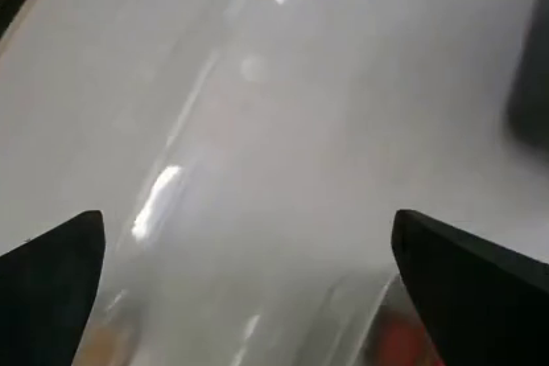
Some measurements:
remaining stroke from fingertips to the jar at (108, 349) ... 0.08 metres.
left/right shift for the jar at (108, 349) ... Left 0.07 metres.
the jar at (108, 349) vertical alignment error from the gripper axis, hand camera ... Down 0.12 metres.
